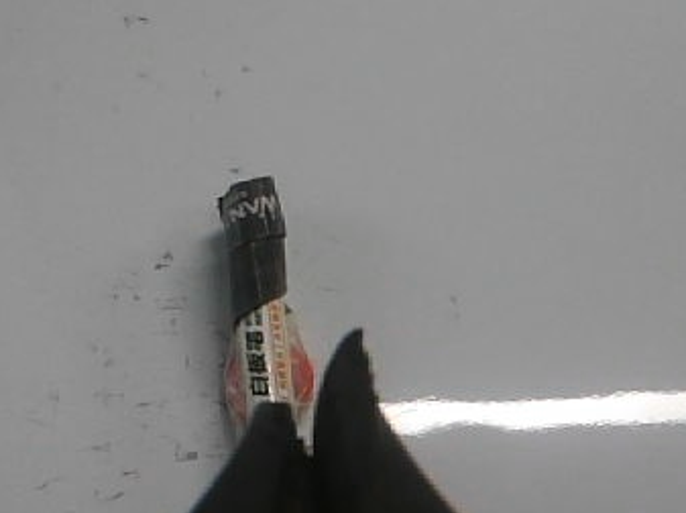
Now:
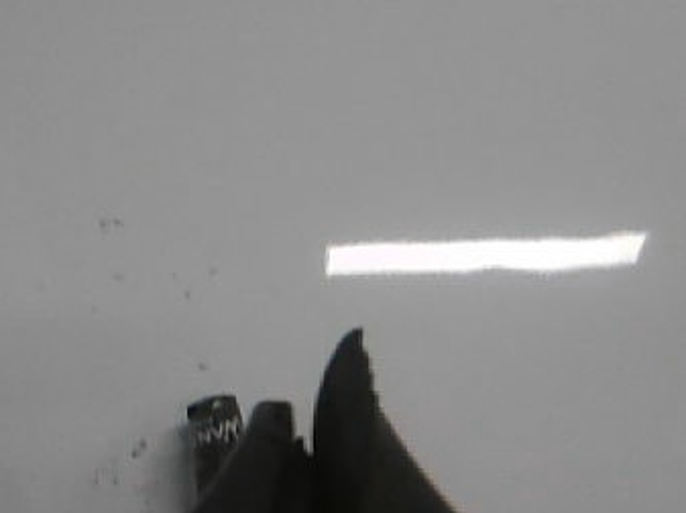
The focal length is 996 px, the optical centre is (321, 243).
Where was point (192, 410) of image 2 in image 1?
[223, 199]
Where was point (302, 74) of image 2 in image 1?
out of view
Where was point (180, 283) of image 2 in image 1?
[210, 82]
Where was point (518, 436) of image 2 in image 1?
[604, 243]
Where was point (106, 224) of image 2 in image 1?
[130, 22]
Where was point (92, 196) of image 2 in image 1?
out of view
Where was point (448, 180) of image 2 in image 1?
out of view
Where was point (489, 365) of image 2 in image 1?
[564, 164]
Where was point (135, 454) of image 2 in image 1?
[160, 267]
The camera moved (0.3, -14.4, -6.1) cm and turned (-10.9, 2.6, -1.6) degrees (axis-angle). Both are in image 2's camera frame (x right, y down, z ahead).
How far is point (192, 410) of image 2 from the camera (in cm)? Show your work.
Same point in image 1: (223, 199)
Lens distortion: small
Corrected for the turn = (223, 199) rotated by (10.9, -2.6, 1.6) degrees = (178, 1)
Disparity in y = 1 - 410 = -409 px
Pixels from centre = 1 - 243 = -242 px
Depth = (focal length * move down - pixels from centre * move ahead) / disparity = (996 * (-14.4) - (-242) * (-6.1)) / (-409) = (-14342.4 - 1476.2) / (-409) = -15818.6 / (-409) = 38.7 cm
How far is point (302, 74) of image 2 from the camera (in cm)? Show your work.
Same point in image 1: out of view, so can't triangulate
Depth by eye ~ 41.1 cm
